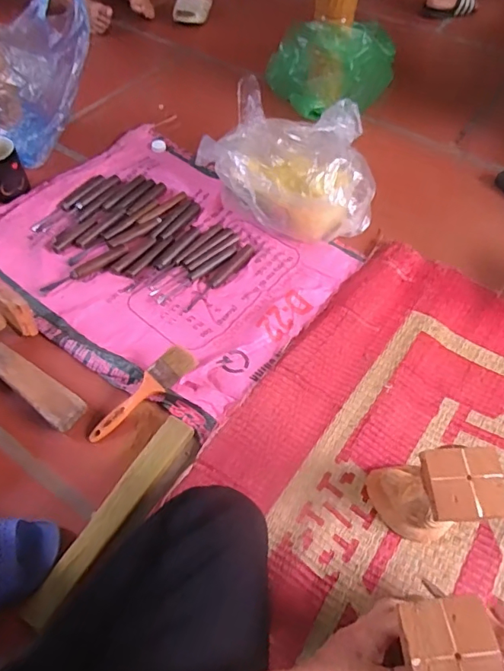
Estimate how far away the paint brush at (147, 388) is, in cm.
70.2
